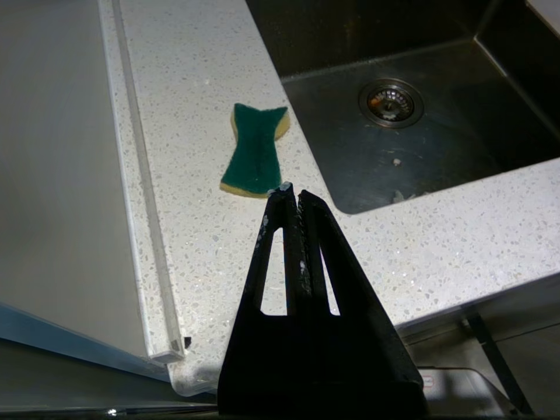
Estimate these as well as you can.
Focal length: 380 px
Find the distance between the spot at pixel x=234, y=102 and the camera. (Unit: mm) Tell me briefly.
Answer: Measured from the camera, the spot at pixel x=234, y=102 is 395 mm away.
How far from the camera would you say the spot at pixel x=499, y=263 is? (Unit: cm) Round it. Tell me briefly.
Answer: The estimated depth of the spot at pixel x=499, y=263 from the camera is 32 cm.
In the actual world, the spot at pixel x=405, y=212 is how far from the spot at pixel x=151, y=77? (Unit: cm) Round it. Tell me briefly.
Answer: Going straight from the spot at pixel x=405, y=212 to the spot at pixel x=151, y=77 covers 30 cm.
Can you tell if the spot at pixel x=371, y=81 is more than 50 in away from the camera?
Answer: No
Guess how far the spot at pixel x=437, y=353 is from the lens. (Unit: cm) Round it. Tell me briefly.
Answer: The spot at pixel x=437, y=353 has a depth from the camera of 104 cm.
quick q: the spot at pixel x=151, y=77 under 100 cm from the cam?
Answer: Yes
